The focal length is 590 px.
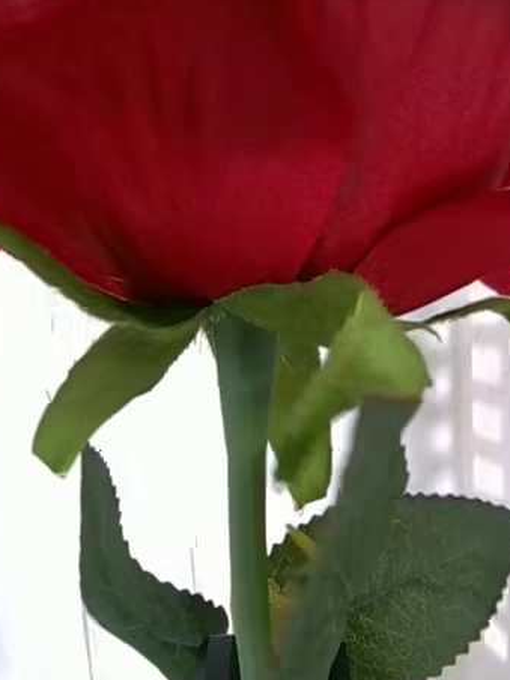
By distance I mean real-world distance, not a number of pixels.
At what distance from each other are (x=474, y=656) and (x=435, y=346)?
5.99 inches

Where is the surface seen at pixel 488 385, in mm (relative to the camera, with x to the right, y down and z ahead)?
(101, 20, 254)

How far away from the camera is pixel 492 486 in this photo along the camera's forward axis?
256 millimetres

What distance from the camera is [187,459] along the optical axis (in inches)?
10.52

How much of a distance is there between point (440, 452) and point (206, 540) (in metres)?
0.118

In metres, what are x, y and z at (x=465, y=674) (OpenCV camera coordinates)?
(0.104, 0.166, 0.285)

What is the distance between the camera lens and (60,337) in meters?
0.258

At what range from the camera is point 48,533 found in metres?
0.264

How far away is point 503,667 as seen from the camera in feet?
0.846

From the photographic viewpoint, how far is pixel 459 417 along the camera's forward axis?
0.273 metres

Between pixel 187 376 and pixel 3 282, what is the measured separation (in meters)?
0.088

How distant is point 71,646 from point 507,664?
0.648 feet

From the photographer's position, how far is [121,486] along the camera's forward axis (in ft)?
0.864

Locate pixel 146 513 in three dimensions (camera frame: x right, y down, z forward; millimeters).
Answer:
(-49, 79, 267)

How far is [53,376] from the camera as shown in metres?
0.259

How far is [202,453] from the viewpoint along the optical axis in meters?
0.268
